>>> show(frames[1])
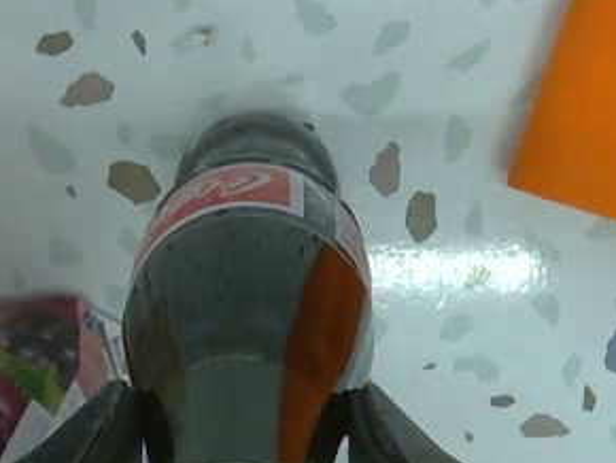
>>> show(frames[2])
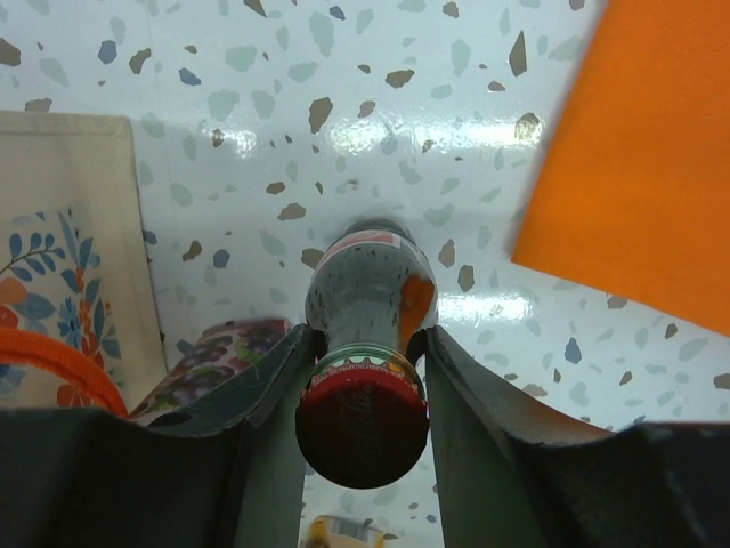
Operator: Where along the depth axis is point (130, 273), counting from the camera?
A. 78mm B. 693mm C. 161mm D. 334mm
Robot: D. 334mm
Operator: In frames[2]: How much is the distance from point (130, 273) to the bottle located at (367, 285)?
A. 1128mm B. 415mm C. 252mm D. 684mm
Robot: C. 252mm
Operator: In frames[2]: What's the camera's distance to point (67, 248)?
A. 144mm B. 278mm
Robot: B. 278mm
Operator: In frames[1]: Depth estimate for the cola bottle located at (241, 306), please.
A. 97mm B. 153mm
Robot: B. 153mm
